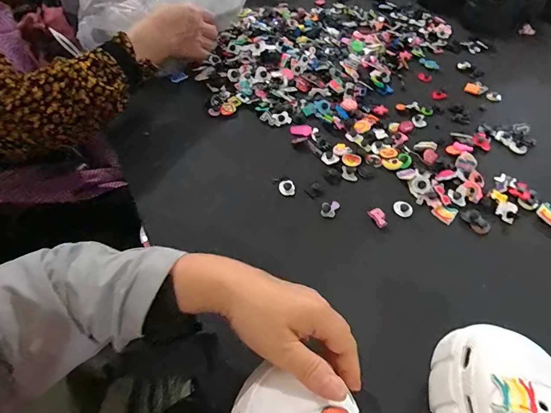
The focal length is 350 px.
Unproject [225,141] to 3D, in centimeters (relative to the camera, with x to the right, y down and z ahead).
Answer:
(-7.4, -9.9, 52.2)

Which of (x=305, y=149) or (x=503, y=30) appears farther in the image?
(x=503, y=30)

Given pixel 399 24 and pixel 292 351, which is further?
pixel 399 24

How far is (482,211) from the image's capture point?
0.458 meters

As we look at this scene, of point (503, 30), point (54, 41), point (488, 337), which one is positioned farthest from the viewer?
point (54, 41)

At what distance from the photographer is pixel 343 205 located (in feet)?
1.519

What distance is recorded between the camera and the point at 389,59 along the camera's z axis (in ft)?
2.174

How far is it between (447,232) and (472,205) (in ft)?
0.182

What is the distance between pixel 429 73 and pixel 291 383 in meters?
0.612

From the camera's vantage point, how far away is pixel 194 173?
486 millimetres

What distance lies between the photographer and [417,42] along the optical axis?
70.6 centimetres

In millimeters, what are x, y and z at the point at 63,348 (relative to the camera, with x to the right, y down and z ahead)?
(-157, 105, 274)

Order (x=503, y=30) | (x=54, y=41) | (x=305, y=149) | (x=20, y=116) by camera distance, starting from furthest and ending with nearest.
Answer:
1. (x=54, y=41)
2. (x=503, y=30)
3. (x=305, y=149)
4. (x=20, y=116)

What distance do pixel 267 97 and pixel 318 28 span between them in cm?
25.7

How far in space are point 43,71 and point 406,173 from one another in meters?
0.478

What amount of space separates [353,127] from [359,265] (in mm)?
225

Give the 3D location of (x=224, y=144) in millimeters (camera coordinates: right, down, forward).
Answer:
(-74, -93, 518)

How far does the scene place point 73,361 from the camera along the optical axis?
285mm

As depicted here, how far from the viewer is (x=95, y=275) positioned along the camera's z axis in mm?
270

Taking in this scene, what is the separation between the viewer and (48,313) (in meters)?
0.259

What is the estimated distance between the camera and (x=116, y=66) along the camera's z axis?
1.500 feet

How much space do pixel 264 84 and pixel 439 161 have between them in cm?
31.3
